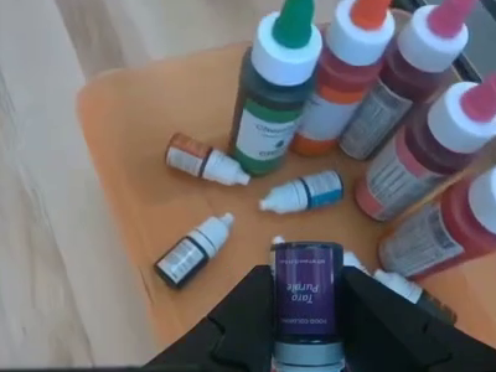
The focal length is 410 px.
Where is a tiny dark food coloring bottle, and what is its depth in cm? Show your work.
Location: (197, 247)
Edges: (163, 280), (230, 213)
Apparent size = √((230 − 163)² + (280 − 213)²) = 95 px
Physical size ≈ 4.9 cm
Distance = focal length × physical size ÷ apparent size = 410 × 4.9 ÷ 95 = 21.1 cm
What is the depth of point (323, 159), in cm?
25.3
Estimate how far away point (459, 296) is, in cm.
23.6
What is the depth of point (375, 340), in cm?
7.7
